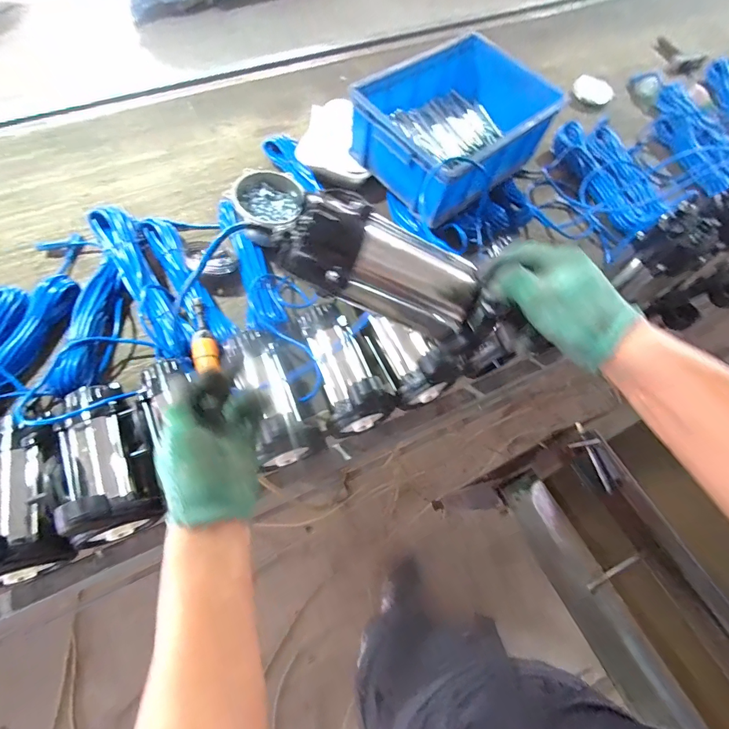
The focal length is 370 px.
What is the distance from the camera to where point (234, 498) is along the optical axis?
333mm

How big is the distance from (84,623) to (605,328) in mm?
1751

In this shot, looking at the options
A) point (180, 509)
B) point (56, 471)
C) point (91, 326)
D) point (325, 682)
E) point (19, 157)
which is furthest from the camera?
point (325, 682)

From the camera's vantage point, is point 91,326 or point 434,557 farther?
point 434,557

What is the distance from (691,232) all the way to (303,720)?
1599 mm

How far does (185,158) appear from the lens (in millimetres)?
959

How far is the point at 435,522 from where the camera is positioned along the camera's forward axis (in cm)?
130.7

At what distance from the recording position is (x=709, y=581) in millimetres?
571

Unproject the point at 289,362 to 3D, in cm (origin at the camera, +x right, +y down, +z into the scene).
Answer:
(-14.7, -0.4, 72.2)

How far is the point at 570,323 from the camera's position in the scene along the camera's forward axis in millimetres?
297

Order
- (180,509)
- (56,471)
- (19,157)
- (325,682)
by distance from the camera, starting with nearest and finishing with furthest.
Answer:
(180,509) → (56,471) → (19,157) → (325,682)

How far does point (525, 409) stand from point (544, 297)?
55.95 inches

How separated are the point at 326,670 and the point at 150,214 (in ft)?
4.725

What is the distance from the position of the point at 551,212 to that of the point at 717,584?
828 mm

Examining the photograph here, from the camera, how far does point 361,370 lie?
2.124ft

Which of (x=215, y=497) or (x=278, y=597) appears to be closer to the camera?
(x=215, y=497)

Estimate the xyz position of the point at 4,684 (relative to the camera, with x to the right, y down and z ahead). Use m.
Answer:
(-1.181, 1.050, 1.207)

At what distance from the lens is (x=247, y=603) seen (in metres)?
0.323

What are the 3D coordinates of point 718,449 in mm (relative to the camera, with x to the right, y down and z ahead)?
(262, 63, 272)

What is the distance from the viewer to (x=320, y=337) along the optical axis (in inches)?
25.80

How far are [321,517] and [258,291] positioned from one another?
91.9 cm

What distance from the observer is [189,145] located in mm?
982

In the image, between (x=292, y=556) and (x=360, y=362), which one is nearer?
(x=360, y=362)
